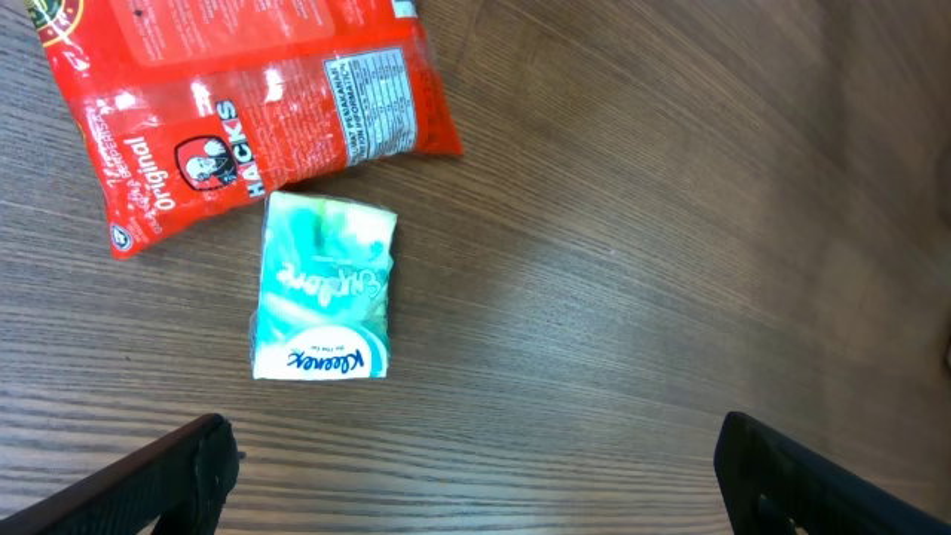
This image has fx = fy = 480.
To get the packet at (321, 341) centred in the shot as soon as possible, should the camera turn right or left?

left

Which half, bottom or top, does the packet at (321, 341) occupy after the frame is given a three-quarter turn anticlockwise?

top

